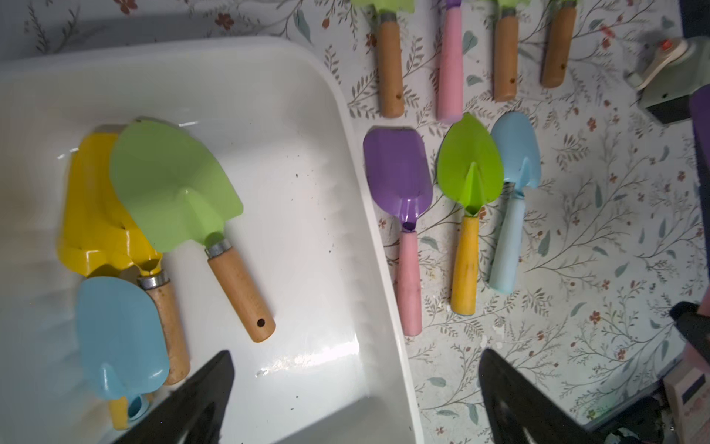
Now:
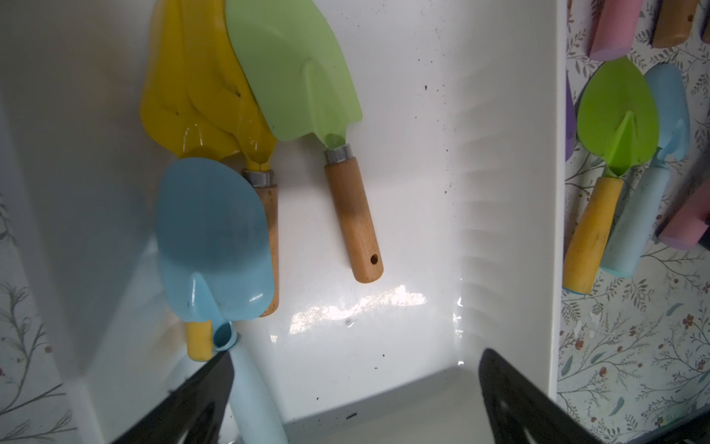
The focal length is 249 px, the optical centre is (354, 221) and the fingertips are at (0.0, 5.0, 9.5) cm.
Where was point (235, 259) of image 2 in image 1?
[134, 347]
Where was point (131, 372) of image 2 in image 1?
out of view
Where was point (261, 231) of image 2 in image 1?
[153, 323]
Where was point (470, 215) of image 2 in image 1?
[351, 267]
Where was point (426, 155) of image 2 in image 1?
[306, 227]
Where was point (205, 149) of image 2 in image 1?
[106, 266]
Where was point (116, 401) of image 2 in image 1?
out of view
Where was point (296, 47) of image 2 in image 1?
[170, 181]
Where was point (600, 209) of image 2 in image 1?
[465, 243]
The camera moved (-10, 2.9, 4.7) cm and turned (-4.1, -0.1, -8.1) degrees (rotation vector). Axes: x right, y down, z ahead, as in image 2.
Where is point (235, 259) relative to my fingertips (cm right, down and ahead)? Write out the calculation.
Same point in image 1: (134, 347)
Lens distortion: small
With the camera's turn undone = (134, 347) rotated by (4.1, 0.1, 8.1) degrees = (127, 294)
Shift in x = 127 - 235 = -108 px
Pixels from centre = 127 - 354 = -227 px
Depth = (focal length × move right - pixels from centre × move ahead) / shift = (249 × (-10) - (-227) × 4.7) / (-108) = (-2490 - (-1066.9)) / (-108) = -1423.1 / (-108) = 13.2 cm
Right of the camera = (x - centre x) × depth / focal length = (235 - 354) × 13.2 / 249 = -6.3 cm
Down from the camera = (y - centre y) × depth / focal length = (259 - 221) × 13.2 / 249 = 2.0 cm
From the fingertips = (right, down, depth) - fingertips = (-6.3, 2.0, 13.2) - (0.0, 5.0, 9.5) = (-6.3, -3.0, 3.7) cm
Between the fingers? no
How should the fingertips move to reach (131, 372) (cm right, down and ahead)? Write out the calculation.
Same point in image 1: out of view, so can't triangulate
Depth ≈ 12.1 cm
Right of the camera ≈ -10.9 cm
Down from the camera ≈ 6.9 cm
From the fingertips = (right, down, depth) - fingertips = (-10.9, 6.9, 12.1) - (0.0, 5.0, 9.5) = (-10.9, 1.9, 2.6) cm
Between the fingers? no
